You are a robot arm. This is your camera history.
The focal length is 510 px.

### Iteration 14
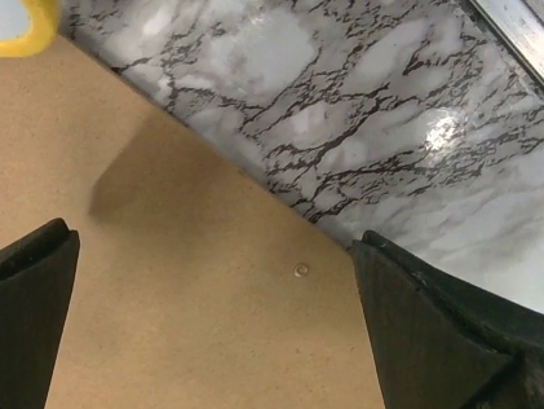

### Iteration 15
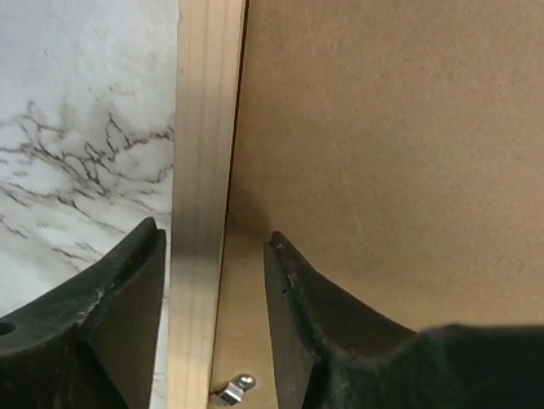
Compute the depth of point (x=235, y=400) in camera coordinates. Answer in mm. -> It's about 202 millimeters away.
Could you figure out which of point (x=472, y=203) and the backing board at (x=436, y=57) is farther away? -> That would be point (x=472, y=203).
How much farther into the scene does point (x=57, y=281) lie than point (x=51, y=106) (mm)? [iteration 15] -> The gap is 38 millimeters.
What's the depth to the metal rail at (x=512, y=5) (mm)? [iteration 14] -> Estimated at 133 millimeters.
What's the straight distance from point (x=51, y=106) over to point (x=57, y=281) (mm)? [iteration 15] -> Around 71 millimeters, point to point.
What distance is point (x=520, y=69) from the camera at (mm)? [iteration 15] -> About 128 millimeters.
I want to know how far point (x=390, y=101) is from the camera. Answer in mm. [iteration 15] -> That's 134 millimeters.
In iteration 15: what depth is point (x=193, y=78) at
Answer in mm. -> I'd estimate 122 millimeters.
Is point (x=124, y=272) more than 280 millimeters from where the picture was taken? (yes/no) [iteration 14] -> no
